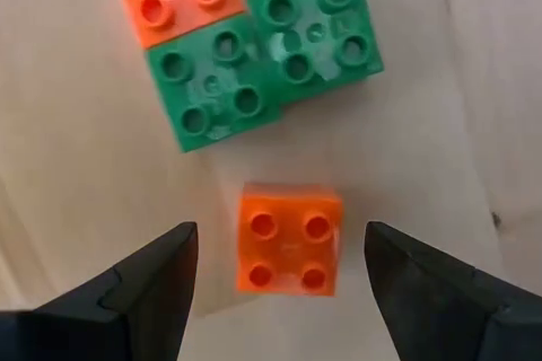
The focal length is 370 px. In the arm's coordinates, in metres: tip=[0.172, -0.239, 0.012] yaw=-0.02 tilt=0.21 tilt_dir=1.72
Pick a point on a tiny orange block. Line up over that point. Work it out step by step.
Tiny orange block: at (290, 239)
Spot straight below the gripper: (285, 238)
Offset right in the picture ≈ 0.002 m
Offset up in the picture ≈ 0.000 m
Picture right, in the arm's axes = (cos(yaw), sin(yaw)) = (cos(-0.02), sin(-0.02)) = (1.000, -0.020)
Picture up, in the arm's axes = (-sin(yaw), cos(yaw)) = (0.020, 1.000)
Move = offset right × picture right + offset up × picture up = 0.002 × (1.000, -0.020) + 0.000 × (0.020, 1.000) = (0.002, 0.000) m
Goal = tip + move = (0.172, -0.239) + (0.002, 0.000) = (0.174, -0.239) m
Length of the move = √(0.002² + 0.000²) = 0.002 m
Lined up before moving (within 0.02 m)? 0.002 < 0.02, so yes
